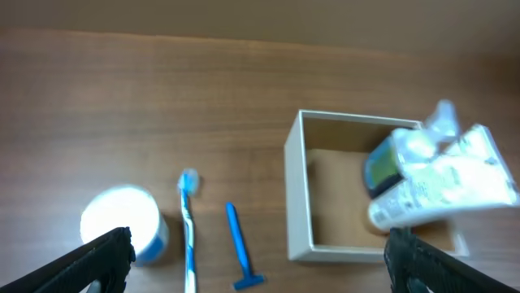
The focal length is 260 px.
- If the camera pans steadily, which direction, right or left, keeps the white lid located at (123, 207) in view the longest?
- left
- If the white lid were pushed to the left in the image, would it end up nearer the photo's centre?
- no
